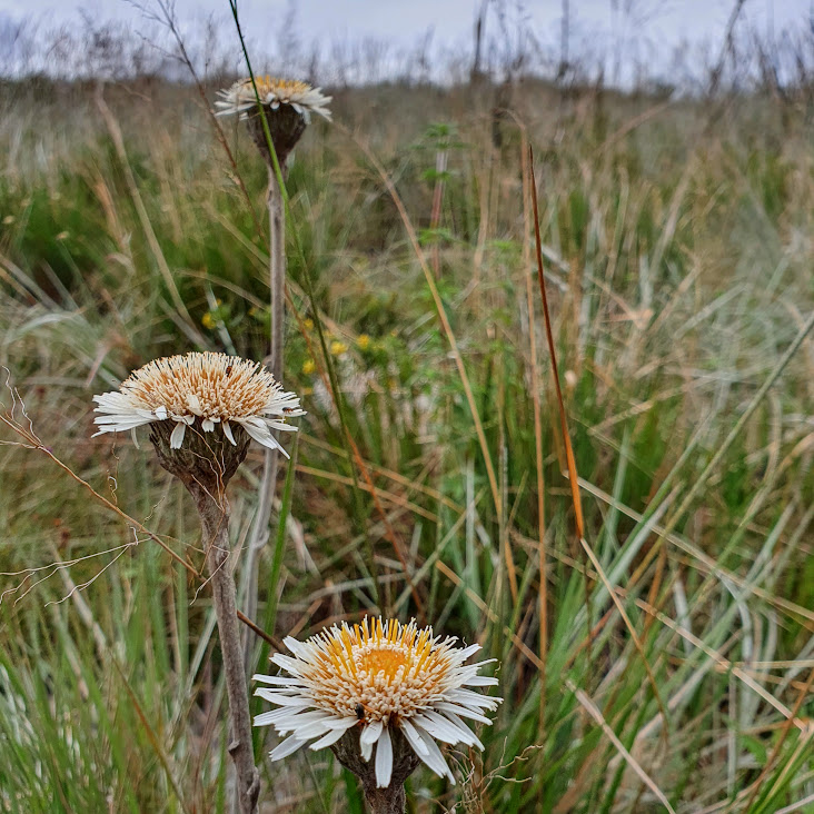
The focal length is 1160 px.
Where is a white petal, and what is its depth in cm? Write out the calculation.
Pixel: (384, 760)
Endpoints: (383, 787), (385, 727)
Apparent size = sqrt((385 - 383)^2 + (787 - 727)^2) = 60 px
Actual size: about 1.4 cm
Depth = focal length * actual size / apparent size = 1160 * 1.4 / 60 = 27.1 cm
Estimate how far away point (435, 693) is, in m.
0.284
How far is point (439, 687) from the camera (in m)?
0.288
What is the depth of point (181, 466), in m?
0.309
